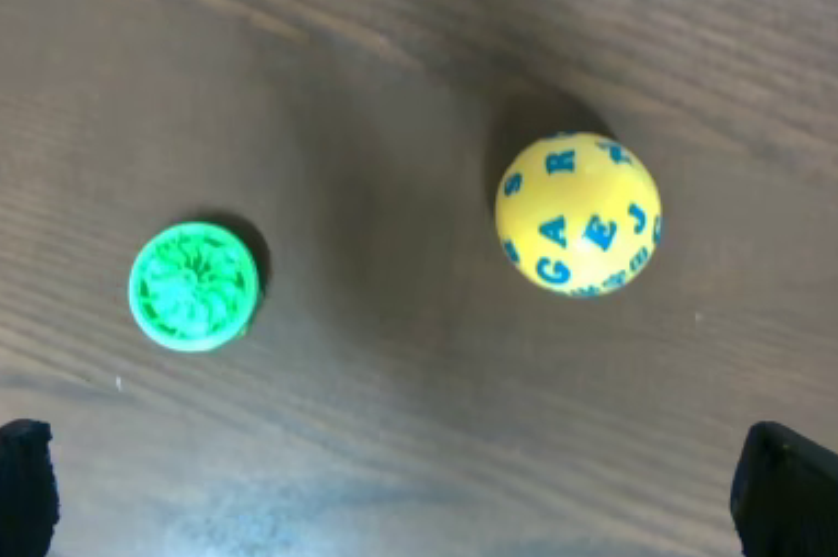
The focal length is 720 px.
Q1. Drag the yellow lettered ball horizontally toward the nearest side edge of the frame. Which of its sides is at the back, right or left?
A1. left

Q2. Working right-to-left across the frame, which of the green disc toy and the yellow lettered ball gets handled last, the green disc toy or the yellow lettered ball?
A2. the green disc toy

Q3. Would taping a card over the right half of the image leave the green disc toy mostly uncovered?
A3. yes

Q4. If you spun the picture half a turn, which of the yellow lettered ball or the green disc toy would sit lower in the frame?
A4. the yellow lettered ball

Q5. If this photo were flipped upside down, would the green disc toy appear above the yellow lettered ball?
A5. yes

